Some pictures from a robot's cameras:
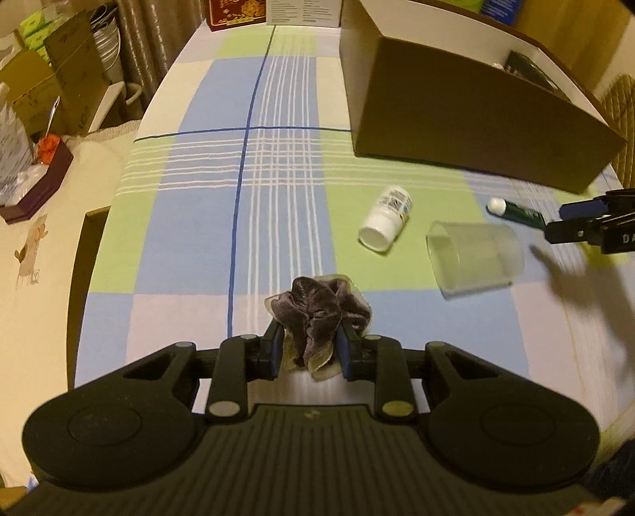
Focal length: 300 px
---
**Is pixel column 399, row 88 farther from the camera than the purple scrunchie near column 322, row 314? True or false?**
true

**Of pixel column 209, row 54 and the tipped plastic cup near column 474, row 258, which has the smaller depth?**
the tipped plastic cup near column 474, row 258

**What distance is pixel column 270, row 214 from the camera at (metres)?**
0.226m

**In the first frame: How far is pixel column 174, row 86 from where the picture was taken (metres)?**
0.308m

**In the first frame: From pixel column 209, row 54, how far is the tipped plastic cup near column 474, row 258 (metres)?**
0.436m

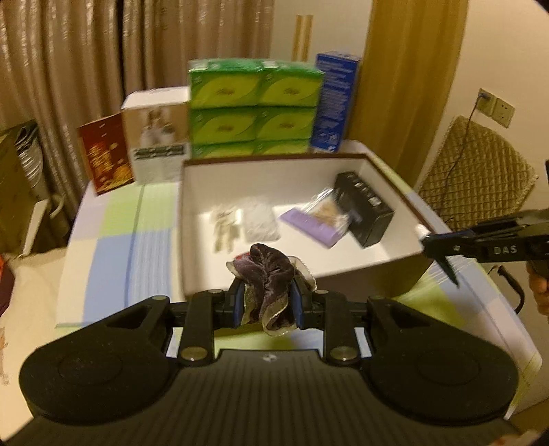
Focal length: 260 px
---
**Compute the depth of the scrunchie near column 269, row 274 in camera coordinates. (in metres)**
0.142m

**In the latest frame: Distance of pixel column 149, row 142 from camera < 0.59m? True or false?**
true

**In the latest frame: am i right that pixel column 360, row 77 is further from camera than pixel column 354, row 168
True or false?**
true

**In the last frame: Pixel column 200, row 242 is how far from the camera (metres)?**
0.416m

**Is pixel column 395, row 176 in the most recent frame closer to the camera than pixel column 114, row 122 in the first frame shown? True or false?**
true

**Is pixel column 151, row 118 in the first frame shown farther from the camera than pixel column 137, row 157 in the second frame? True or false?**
false

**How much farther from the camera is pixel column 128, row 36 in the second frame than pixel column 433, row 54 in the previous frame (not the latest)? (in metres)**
0.710m

